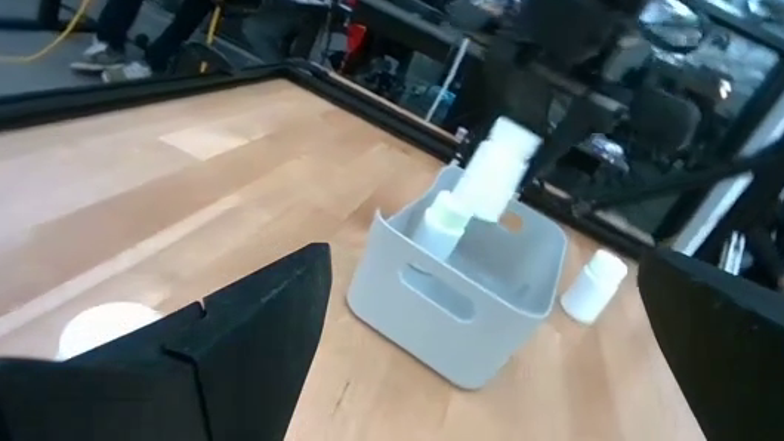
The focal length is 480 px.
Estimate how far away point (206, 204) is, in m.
0.395
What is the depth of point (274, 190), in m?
0.463
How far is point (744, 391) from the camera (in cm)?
7.3
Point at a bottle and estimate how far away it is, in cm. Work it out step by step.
Pixel: (585, 299)
Endpoints: (571, 317), (618, 257)
Apparent span = sqrt((618 - 571)^2 + (317 - 257)^2) = 76 px
True span ≈ 8.0 cm
Distance from the camera = focal length * true span / apparent span = 480 * 8.0 / 76 = 50.5 cm
